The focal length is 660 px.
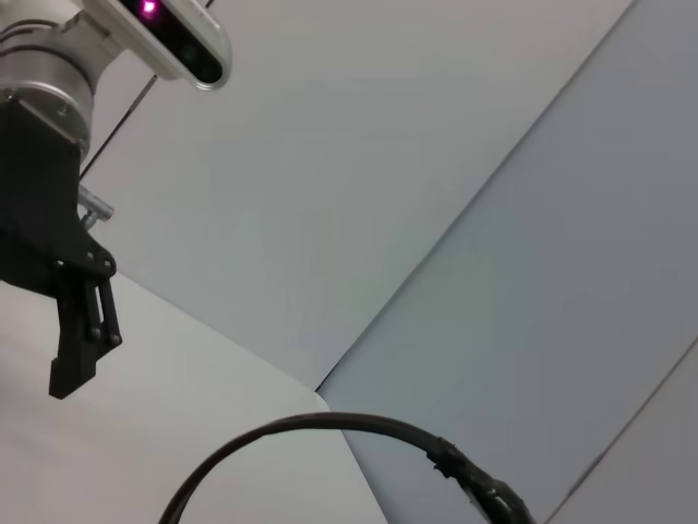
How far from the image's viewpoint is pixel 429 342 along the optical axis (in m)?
0.810

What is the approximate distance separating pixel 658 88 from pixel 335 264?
1.411ft

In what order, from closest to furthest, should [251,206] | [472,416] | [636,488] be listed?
1. [636,488]
2. [472,416]
3. [251,206]

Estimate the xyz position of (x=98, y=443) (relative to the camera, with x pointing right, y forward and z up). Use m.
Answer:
(-0.174, 0.449, -0.121)

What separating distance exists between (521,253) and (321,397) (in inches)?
13.37

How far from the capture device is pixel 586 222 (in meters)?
0.721

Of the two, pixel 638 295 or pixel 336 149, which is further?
pixel 336 149

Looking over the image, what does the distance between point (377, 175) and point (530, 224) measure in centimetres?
19.8

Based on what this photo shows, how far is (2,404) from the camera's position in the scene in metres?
0.412

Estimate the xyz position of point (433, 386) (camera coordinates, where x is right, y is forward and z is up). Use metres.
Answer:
(0.089, 0.762, -0.142)

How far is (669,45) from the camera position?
76.5cm

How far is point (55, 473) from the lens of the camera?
39.2cm

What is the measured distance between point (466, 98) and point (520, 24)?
0.364ft

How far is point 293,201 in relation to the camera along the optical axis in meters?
0.814

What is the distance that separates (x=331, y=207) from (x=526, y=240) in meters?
0.242

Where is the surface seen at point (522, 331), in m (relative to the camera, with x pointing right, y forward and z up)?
(0.178, 0.707, -0.072)

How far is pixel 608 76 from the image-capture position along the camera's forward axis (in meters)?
0.820

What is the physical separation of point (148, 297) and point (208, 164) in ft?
0.555

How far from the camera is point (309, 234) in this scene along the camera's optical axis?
2.742 feet

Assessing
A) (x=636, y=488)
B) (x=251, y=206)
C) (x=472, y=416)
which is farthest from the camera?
(x=251, y=206)

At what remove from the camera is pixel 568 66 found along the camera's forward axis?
87.4 centimetres

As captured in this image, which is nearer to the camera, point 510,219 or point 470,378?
point 470,378

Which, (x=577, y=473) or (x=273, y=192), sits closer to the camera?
(x=577, y=473)
